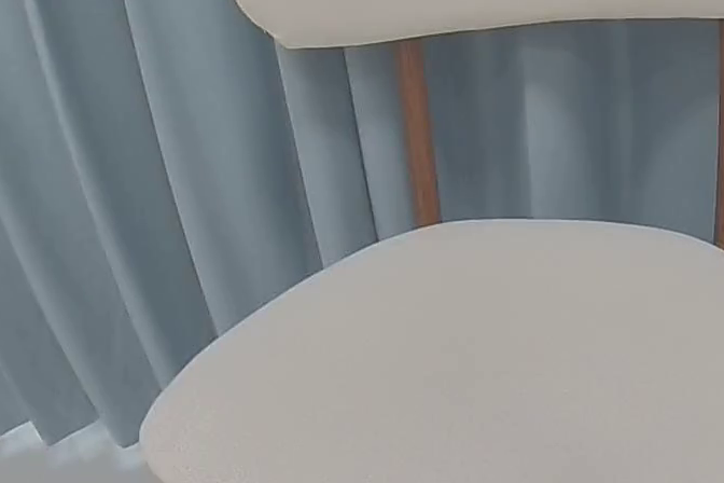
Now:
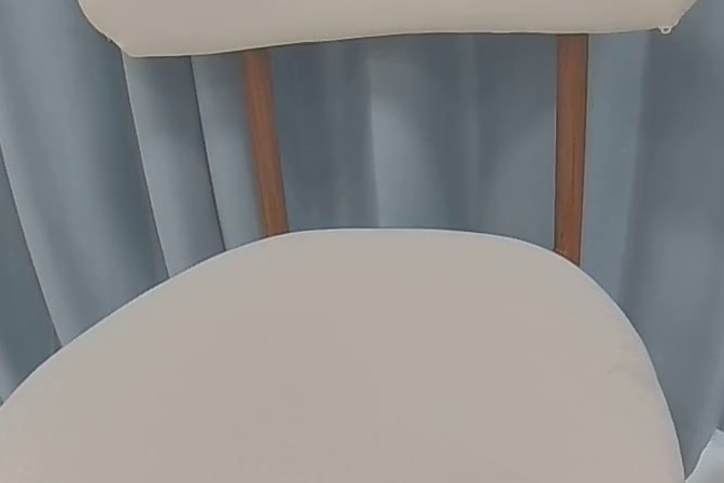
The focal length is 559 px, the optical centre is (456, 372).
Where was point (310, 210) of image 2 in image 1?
[462, 199]
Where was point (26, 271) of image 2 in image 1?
[181, 256]
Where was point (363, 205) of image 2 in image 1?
[516, 194]
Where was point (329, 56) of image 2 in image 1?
[480, 45]
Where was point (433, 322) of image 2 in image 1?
[599, 319]
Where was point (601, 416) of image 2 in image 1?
out of view
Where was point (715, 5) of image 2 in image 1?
out of view
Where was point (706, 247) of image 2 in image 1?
out of view
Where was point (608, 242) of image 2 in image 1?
out of view
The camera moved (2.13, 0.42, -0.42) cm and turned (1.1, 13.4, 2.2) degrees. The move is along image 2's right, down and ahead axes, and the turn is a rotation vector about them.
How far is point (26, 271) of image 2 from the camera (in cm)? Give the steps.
Match in image 1: (181, 256)
Lens distortion: too large to triangulate
Depth by eye: about 62.2 cm
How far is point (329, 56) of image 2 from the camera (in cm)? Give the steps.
Match in image 1: (480, 45)
Lens distortion: too large to triangulate
Depth by eye: about 53.5 cm
